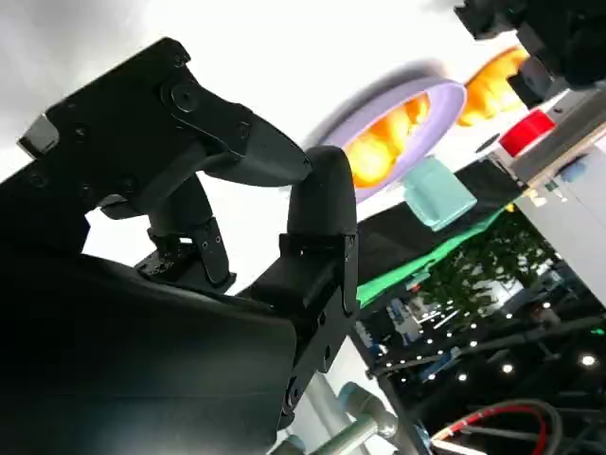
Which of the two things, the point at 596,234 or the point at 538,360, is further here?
the point at 538,360

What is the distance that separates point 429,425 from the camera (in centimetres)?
502.1

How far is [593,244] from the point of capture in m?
2.137

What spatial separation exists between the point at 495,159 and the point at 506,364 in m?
4.629

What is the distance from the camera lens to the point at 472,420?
470.8 centimetres

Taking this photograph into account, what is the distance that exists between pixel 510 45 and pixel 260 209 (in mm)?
304

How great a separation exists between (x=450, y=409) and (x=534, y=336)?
1.476 metres

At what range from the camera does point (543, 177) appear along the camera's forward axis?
188.5 centimetres

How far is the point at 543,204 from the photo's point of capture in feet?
7.327

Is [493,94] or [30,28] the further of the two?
[493,94]

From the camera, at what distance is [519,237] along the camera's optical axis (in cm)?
385.8

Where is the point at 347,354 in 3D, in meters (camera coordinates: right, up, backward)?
(0.232, -0.632, -1.909)

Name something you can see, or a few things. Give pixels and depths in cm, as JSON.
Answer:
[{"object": "plate", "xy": [443, 106], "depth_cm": 36.8}]

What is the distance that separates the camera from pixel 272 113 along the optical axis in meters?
0.248

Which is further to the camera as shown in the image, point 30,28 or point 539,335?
point 539,335

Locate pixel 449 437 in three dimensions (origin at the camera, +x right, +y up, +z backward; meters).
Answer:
(1.930, -2.722, -4.846)

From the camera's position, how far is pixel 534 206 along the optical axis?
2285mm

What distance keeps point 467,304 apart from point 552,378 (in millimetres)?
1455
